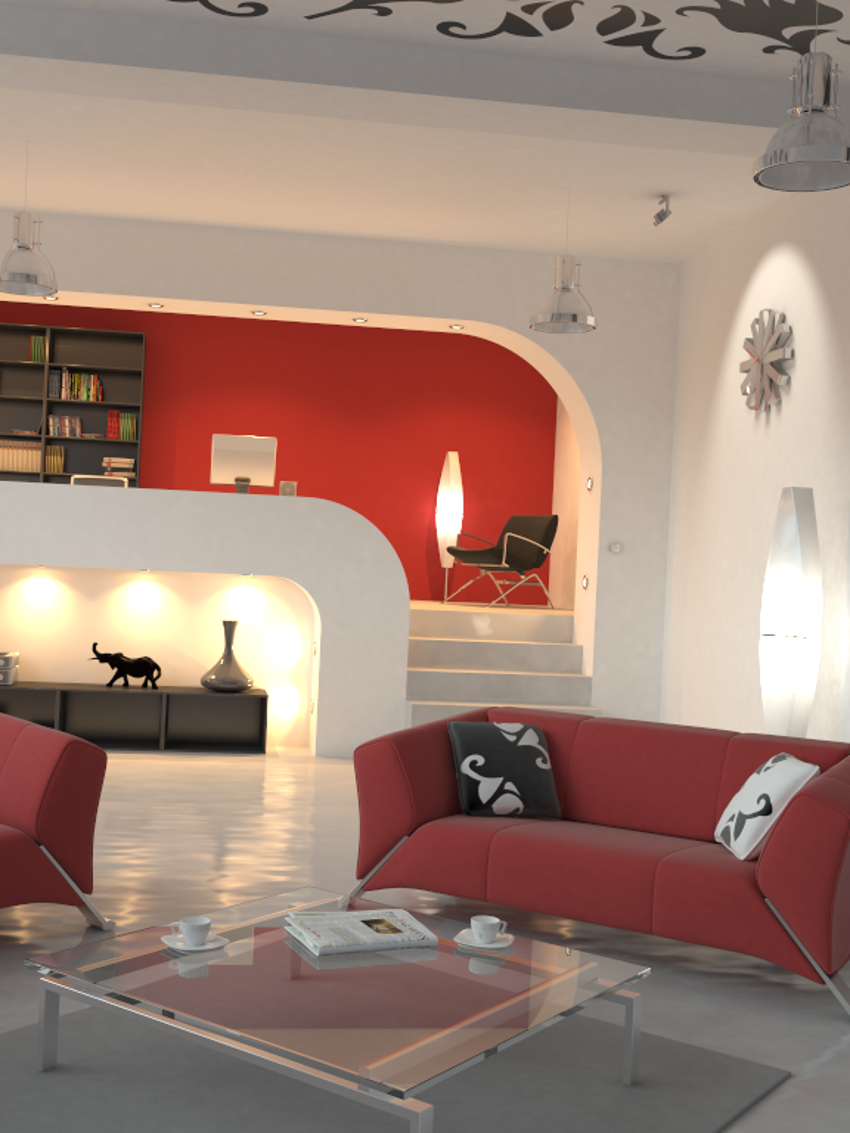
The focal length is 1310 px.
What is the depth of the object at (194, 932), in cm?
339.8
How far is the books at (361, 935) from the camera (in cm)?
356.2
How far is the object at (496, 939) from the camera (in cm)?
354.0
